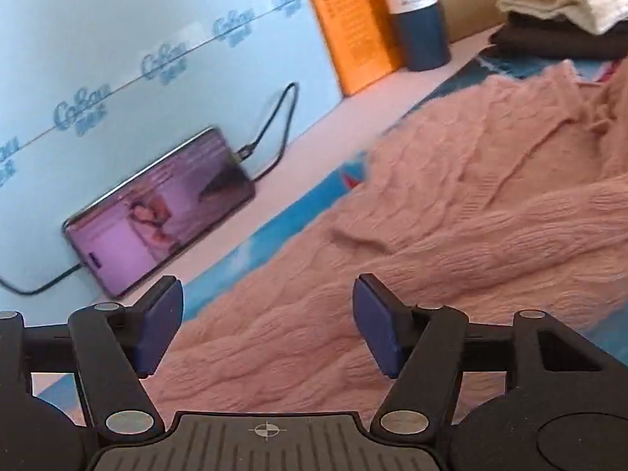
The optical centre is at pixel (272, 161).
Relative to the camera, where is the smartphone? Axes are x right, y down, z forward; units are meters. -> [-0.087, 0.036, 0.371]
